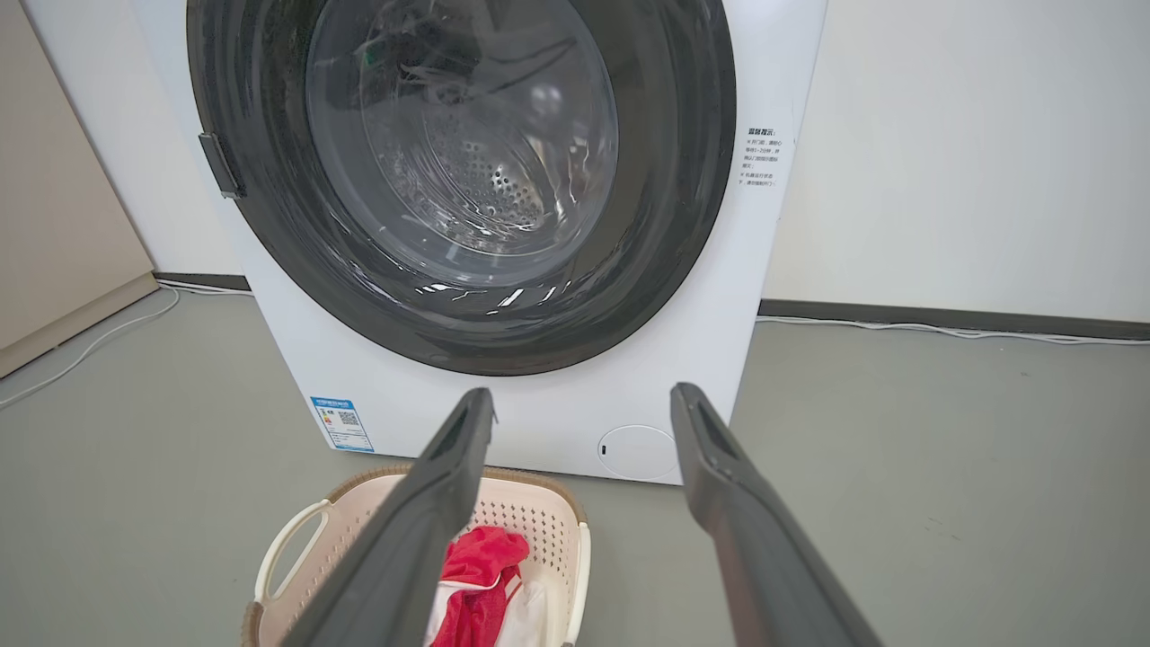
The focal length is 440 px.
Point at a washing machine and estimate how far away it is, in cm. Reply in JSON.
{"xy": [497, 164], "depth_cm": 45.8}
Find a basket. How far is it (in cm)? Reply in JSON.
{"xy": [525, 504], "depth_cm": 50.7}
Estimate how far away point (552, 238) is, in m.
0.468
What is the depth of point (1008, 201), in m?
0.738
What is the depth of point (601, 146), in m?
0.400
